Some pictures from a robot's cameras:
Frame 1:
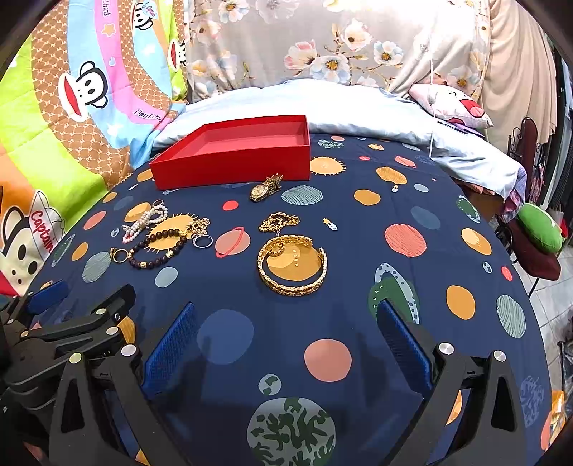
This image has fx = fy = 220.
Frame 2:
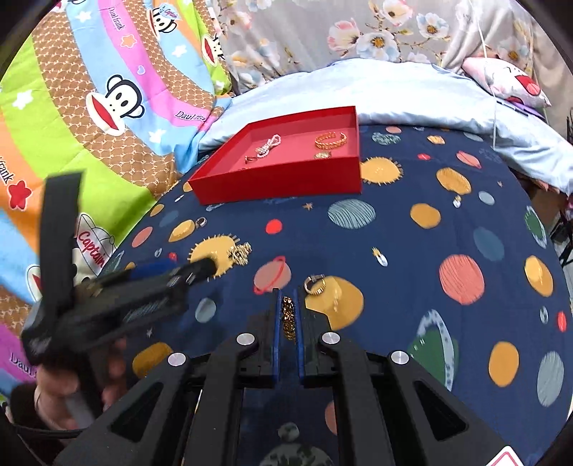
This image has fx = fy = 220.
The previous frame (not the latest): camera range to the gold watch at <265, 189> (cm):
26.0
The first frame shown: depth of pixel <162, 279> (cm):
17.9
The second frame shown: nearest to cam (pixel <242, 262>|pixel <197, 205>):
pixel <242, 262>
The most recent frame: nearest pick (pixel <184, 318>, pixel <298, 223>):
pixel <184, 318>
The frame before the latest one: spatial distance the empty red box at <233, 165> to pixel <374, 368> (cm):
27.3
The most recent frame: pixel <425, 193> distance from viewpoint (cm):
22.1
